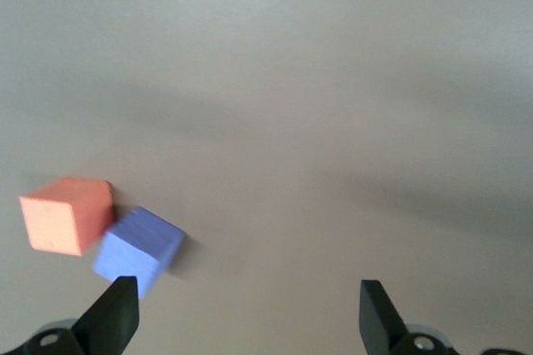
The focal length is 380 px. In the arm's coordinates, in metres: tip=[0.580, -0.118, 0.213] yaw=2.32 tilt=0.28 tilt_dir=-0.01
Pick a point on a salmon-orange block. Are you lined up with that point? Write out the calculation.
Salmon-orange block: at (68, 215)
Going straight down, the gripper lands at: (306, 157)
Gap right in the picture ≈ -0.232 m
Gap up in the picture ≈ -0.054 m
Picture right, in the arm's axes = (cos(yaw), sin(yaw)) = (cos(2.32), sin(2.32)) = (-0.681, 0.732)
Picture up, in the arm's axes = (-sin(yaw), cos(yaw)) = (-0.732, -0.681)
Move = gap right × picture right + gap up × picture up = -0.232 × (-0.681, 0.732) + (-0.054) × (-0.732, -0.681) = (0.198, -0.133) m
Goal = tip + move = (0.580, -0.118) + (0.198, -0.133) = (0.778, -0.251) m
Length of the move = √(0.198² + (-0.133)²) = 0.239 m
Lined up (within 0.02 m)? 0.239 ≥ 0.02, so no
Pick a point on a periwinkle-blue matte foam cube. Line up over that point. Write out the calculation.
Periwinkle-blue matte foam cube: at (139, 247)
Going straight down, the gripper lands at: (306, 157)
Gap right in the picture ≈ -0.162 m
Gap up in the picture ≈ -0.087 m
Picture right, in the arm's axes = (cos(yaw), sin(yaw)) = (cos(2.32), sin(2.32)) = (-0.681, 0.732)
Picture up, in the arm's axes = (-sin(yaw), cos(yaw)) = (-0.732, -0.681)
Move = gap right × picture right + gap up × picture up = -0.162 × (-0.681, 0.732) + (-0.087) × (-0.732, -0.681) = (0.174, -0.059) m
Goal = tip + move = (0.580, -0.118) + (0.174, -0.059) = (0.754, -0.177) m
Length of the move = √(0.174² + (-0.059)²) = 0.184 m
Lined up to begin with (within 0.02 m)? 0.184 ≥ 0.02, so no
